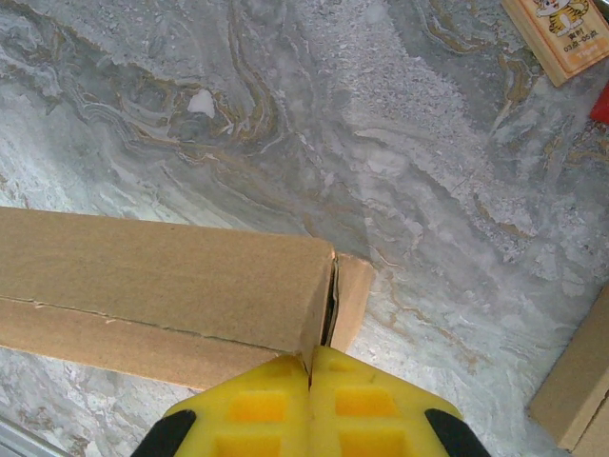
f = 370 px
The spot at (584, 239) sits 20.5 cm from the camera.
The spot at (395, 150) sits 22.8 cm from the camera.
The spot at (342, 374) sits 7.7 cm from the camera.
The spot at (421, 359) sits 22.8 cm from the camera.
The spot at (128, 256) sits 11.4 cm from the camera.
